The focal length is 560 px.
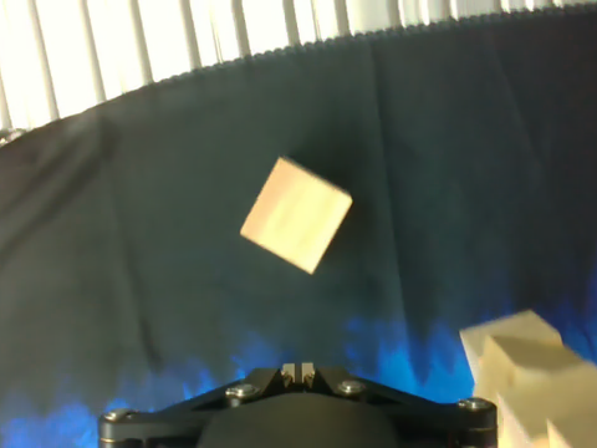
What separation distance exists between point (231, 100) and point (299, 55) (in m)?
0.063

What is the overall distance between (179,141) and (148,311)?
144 millimetres

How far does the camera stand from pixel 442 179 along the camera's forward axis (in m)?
0.447

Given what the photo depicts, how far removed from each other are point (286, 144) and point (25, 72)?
0.702 ft

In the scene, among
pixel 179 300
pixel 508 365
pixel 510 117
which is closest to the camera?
pixel 508 365

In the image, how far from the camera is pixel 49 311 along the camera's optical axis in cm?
47.4

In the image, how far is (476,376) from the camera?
433mm

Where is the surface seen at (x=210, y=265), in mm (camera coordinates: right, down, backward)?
(-72, 34, -464)

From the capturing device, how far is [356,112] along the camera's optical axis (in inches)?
17.44

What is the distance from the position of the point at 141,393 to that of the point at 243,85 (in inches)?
10.66

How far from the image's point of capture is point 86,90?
451 millimetres

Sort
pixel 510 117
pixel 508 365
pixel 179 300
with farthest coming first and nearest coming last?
pixel 179 300, pixel 510 117, pixel 508 365

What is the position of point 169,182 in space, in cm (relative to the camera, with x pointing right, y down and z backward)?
(-10.4, -3.4, -45.6)

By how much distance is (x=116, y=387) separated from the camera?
0.481 metres

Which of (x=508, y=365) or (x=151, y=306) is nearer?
(x=508, y=365)

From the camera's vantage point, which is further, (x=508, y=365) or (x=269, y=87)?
(x=269, y=87)

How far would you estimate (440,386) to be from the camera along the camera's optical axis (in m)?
0.469

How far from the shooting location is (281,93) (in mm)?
444

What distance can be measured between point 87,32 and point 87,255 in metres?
0.177

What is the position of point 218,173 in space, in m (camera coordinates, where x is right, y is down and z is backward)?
(-0.065, -0.041, -0.454)

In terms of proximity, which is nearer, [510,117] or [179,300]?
[510,117]

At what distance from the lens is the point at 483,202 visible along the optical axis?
1.471 feet

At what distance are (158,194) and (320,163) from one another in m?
0.134
